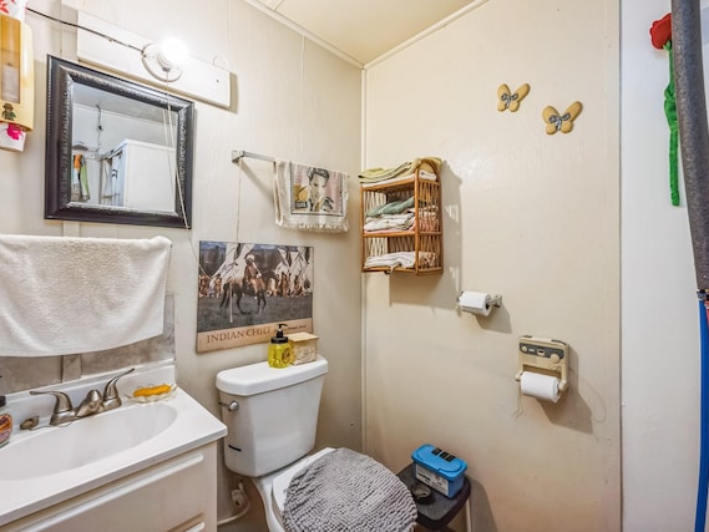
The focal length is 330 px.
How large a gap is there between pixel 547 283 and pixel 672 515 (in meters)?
0.72

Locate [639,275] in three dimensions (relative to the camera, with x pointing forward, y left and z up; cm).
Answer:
(94, -85, -3)

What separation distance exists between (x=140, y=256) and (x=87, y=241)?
132 millimetres

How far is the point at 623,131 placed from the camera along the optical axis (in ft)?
3.15

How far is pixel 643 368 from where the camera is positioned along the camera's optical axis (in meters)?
0.93

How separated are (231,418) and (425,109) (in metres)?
1.51

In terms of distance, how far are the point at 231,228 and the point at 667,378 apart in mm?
1514

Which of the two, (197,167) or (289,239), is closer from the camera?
(197,167)

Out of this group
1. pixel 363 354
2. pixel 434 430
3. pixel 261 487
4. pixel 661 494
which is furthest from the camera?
pixel 363 354

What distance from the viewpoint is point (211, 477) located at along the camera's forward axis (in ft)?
2.89

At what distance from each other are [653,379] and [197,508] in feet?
4.30

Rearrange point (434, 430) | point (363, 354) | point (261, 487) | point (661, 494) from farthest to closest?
1. point (363, 354)
2. point (434, 430)
3. point (261, 487)
4. point (661, 494)

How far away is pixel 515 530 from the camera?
1186 mm

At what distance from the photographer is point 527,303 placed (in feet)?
3.82

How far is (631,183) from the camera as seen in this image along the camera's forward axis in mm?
947

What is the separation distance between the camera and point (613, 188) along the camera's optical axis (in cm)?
97

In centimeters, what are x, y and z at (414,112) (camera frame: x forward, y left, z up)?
(152, -28, 72)

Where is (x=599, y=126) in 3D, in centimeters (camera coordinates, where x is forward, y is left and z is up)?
(100, -78, 44)

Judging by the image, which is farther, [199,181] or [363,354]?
[363,354]

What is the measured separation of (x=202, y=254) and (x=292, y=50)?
1004 mm

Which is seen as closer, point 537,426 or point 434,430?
point 537,426

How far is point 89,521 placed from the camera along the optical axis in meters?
0.70

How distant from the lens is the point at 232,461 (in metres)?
1.21
